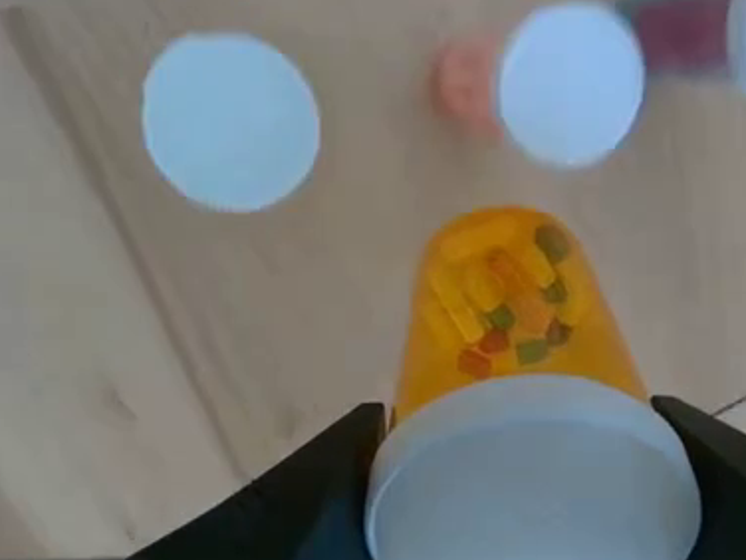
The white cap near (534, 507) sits 0.03 meters from the gripper's fingertips.
